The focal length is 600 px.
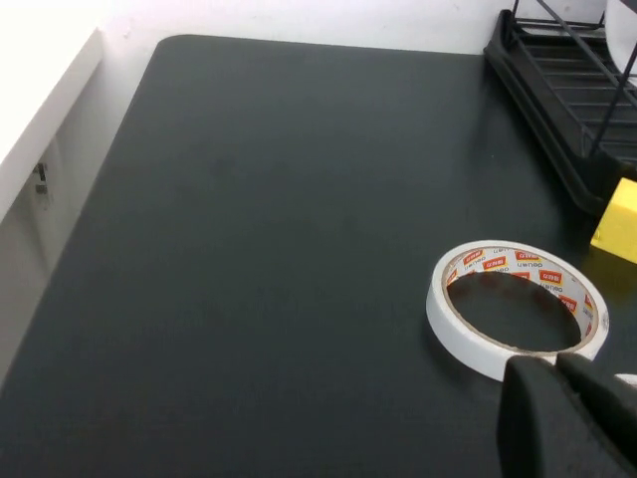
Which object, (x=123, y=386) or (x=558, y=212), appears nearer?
(x=123, y=386)

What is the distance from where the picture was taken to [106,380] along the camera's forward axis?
29.4cm

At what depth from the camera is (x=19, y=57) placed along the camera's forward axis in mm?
601

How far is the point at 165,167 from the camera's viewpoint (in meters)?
0.44

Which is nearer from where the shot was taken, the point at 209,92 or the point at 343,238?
the point at 343,238

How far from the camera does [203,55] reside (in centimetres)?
59.8

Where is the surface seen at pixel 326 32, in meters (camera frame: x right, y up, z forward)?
(0.013, 0.229, 0.643)

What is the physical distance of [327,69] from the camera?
0.59m

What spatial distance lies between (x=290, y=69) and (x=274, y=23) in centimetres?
8.5

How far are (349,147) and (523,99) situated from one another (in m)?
0.17

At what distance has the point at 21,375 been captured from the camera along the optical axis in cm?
29.2

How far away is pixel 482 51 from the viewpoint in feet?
2.14

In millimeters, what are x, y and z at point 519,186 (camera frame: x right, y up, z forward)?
(153, 45, 452)

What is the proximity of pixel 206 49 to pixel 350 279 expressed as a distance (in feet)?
1.17

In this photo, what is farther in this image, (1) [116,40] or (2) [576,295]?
(1) [116,40]

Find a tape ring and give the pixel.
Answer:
(513, 310)

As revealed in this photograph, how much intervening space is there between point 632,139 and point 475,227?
6.56 inches

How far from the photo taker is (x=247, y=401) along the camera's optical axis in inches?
11.42
